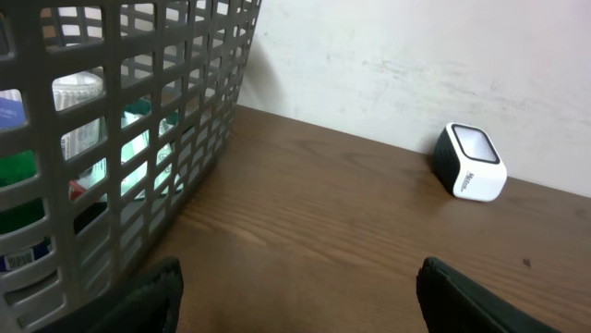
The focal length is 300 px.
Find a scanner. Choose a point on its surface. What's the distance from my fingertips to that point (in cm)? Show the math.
Where the fingertips would meet: at (294, 272), depth: about 9.5 cm
Scanner: at (471, 162), depth: about 47.8 cm
Ahead = object depth - fingertip depth = 47.8 - 9.5 = 38.3 cm
Right of the fingertips: about 27.9 cm
Down from the fingertips: about -4.0 cm
Distance = sqrt(ahead^2 + right^2 + down^2) = sqrt(38.3^2 + 27.9^2 + (-4.0)^2) = 47.6 cm
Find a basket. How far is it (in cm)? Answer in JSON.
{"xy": [185, 92], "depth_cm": 22.0}
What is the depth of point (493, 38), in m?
0.503
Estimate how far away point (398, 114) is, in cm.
59.4
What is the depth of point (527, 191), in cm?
58.4
